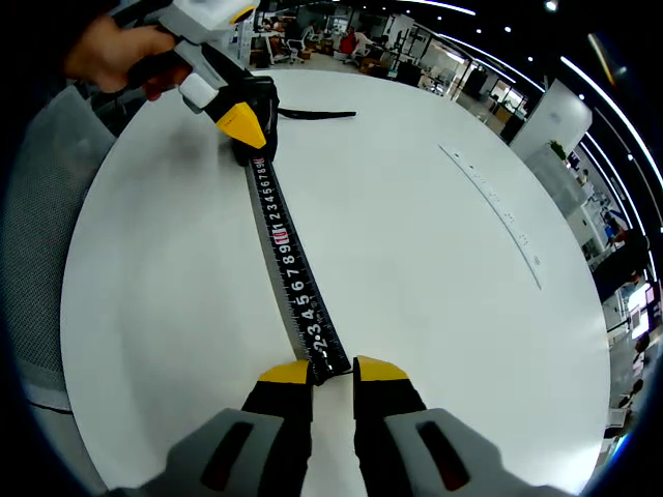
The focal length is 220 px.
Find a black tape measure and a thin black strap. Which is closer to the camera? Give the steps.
Black tape measure: at (309, 326), depth ≈ 12.4 cm
Thin black strap: at (295, 114), depth ≈ 26.5 cm
Comparison: 12.4 < 26.5
Closer: black tape measure
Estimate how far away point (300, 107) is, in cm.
29.2
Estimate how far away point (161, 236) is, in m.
0.141
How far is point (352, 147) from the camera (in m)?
0.250
